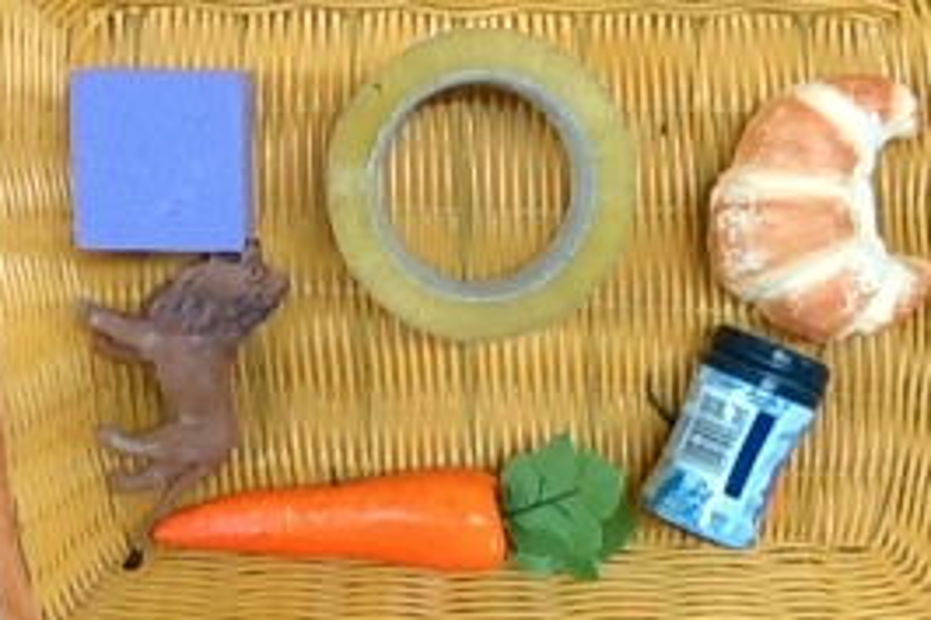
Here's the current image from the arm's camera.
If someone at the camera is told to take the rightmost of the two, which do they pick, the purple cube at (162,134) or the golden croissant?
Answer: The golden croissant
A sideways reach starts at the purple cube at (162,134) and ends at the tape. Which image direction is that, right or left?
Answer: Right
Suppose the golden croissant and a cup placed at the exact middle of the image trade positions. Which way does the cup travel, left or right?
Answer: Right
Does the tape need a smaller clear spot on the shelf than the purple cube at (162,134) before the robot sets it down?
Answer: No
